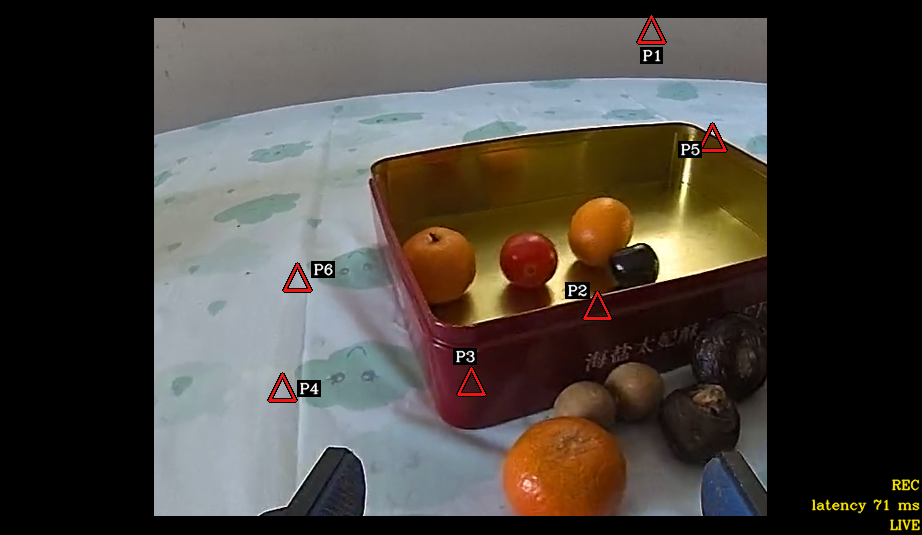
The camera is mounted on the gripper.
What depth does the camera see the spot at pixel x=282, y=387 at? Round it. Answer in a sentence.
The spot at pixel x=282, y=387 sits 25 cm from the camera.
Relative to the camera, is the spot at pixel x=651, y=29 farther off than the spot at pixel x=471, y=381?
Yep
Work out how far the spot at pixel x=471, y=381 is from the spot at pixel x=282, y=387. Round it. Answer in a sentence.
Going straight from the spot at pixel x=471, y=381 to the spot at pixel x=282, y=387 covers 10 cm.
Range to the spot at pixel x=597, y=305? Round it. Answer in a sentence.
In camera coordinates, the spot at pixel x=597, y=305 has a depth of 20 cm.
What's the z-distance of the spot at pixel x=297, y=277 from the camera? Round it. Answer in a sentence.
Seen from the camera, the spot at pixel x=297, y=277 lies at a depth of 32 cm.
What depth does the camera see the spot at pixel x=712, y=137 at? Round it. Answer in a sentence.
Looking through the camera, the spot at pixel x=712, y=137 is about 36 cm away.
